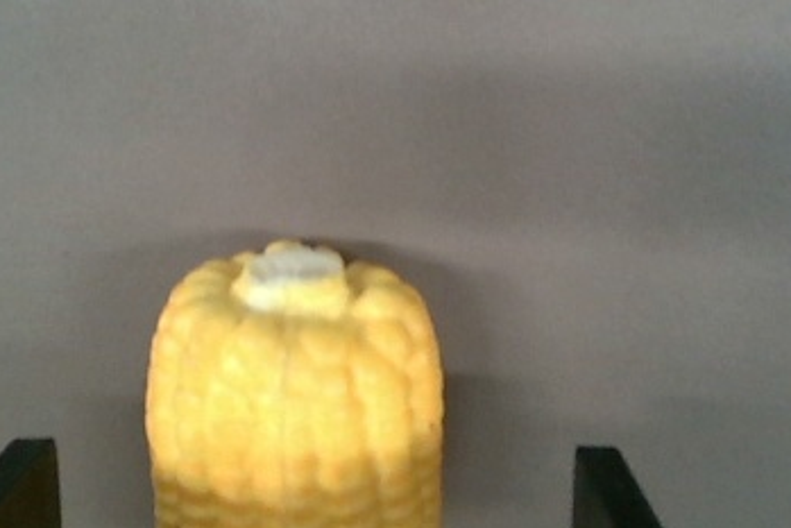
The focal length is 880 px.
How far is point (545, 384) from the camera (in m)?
0.174
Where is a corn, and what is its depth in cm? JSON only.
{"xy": [293, 402], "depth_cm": 13.1}
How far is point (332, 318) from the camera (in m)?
0.138
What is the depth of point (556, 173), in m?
0.166
